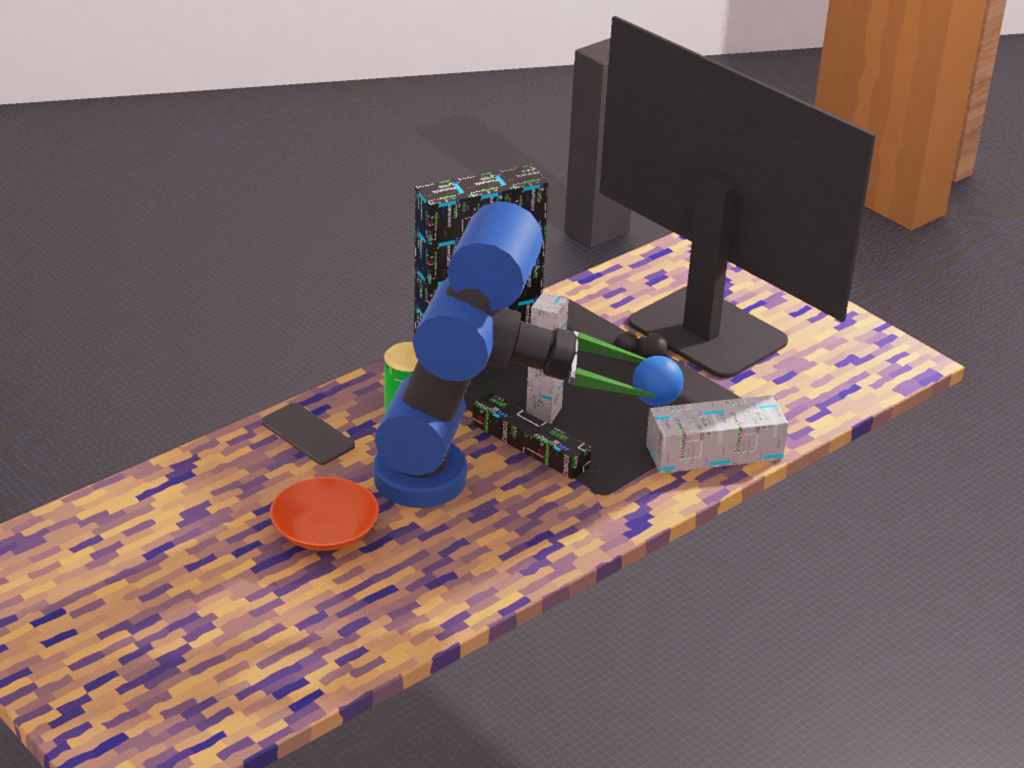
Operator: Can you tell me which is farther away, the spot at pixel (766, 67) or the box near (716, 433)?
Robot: spot at pixel (766, 67)
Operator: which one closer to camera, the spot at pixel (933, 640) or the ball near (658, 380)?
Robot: ball near (658, 380)
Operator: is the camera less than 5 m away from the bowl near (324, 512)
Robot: yes
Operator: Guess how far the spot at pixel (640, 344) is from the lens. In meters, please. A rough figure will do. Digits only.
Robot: 3.0
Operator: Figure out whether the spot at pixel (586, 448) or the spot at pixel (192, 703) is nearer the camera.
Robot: spot at pixel (192, 703)
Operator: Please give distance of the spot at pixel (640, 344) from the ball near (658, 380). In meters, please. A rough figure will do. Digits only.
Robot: 0.5
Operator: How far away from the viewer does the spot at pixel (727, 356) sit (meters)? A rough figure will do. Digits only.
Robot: 3.0
